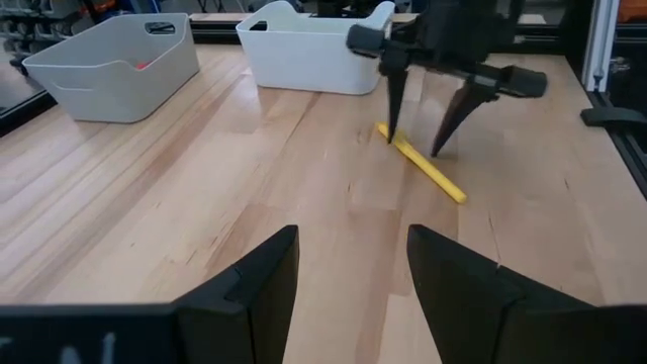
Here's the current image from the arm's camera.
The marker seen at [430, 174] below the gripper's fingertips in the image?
No.
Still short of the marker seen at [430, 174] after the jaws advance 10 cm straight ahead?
yes
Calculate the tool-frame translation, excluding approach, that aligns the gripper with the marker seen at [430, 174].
Shift 8.8 cm to the right and 4.1 cm down.
